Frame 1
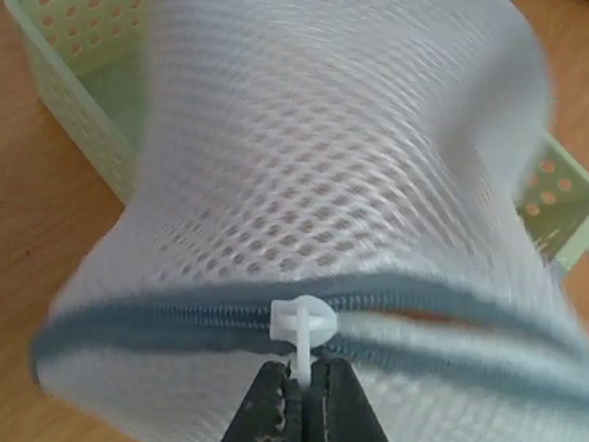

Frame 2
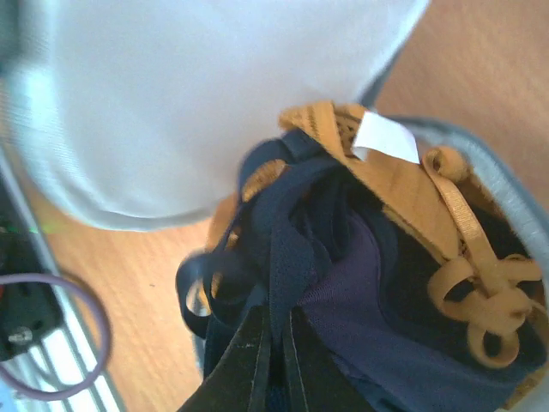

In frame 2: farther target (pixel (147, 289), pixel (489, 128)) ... Pixel (147, 289)
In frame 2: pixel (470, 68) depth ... 221 millimeters
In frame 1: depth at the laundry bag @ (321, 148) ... 137 millimeters
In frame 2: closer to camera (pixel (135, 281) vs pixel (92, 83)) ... Pixel (92, 83)
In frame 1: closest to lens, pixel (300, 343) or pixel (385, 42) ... Pixel (300, 343)
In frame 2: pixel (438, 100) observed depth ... 225 millimeters
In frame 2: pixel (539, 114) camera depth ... 210 millimeters
